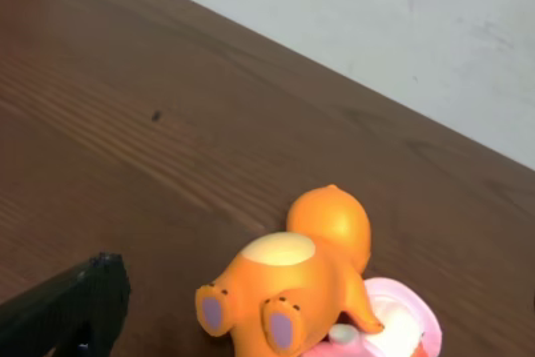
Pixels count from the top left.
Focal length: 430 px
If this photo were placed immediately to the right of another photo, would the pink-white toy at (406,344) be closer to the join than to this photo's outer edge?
no

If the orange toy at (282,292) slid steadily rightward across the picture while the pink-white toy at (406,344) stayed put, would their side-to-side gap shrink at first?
yes

